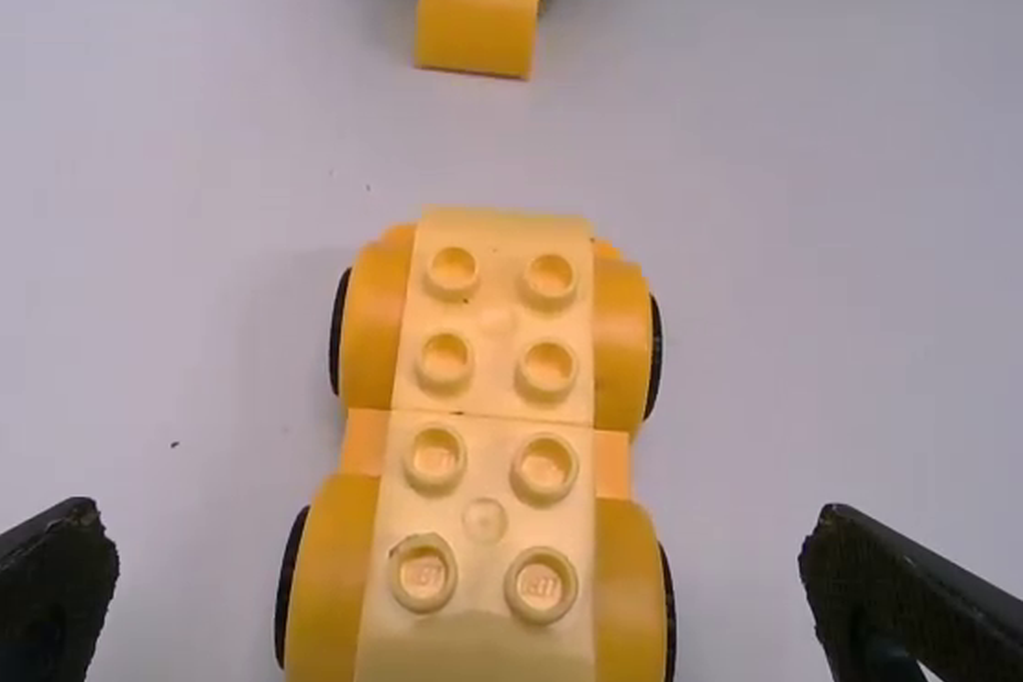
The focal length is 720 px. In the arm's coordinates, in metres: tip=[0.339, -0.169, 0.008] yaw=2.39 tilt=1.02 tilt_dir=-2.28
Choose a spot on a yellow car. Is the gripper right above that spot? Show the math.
Yellow car: pixel (483, 472)
Spot straight below the gripper: (458, 552)
Gap right in the picture ~ 0.004 m
Gap up in the picture ~ 0.012 m
Picture right, in the arm's axes = (cos(yaw), sin(yaw)) = (cos(2.39), sin(2.39)) = (-0.731, 0.683)
Picture up, in the arm's axes = (-sin(yaw), cos(yaw)) = (-0.683, -0.731)
Move = gap right * picture right + gap up * picture up = 0.004 * (-0.731, 0.683) + 0.012 * (-0.683, -0.731) = (-0.011, -0.006) m
Target = tip + move = (0.339, -0.169) + (-0.011, -0.006) = (0.328, -0.175) m
Distance to move = sqrt((-0.011)**2 + (-0.006)**2) = 0.013 m
Lined up (within 0.02 m)? 0.013 < 0.02, so yes
